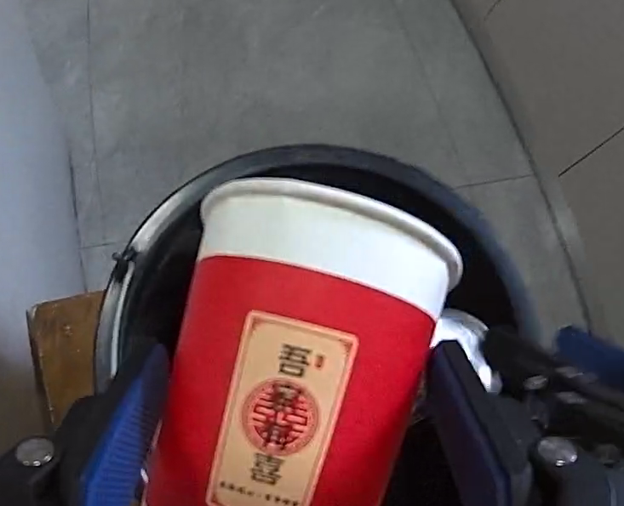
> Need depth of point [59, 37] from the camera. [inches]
39.3 inches
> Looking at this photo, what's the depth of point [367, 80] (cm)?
114.6 centimetres
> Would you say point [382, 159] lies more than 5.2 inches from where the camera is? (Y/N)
Y
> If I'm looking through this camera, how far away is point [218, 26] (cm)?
110.1 centimetres
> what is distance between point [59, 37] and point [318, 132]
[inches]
24.9 inches
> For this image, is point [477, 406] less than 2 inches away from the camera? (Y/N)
N
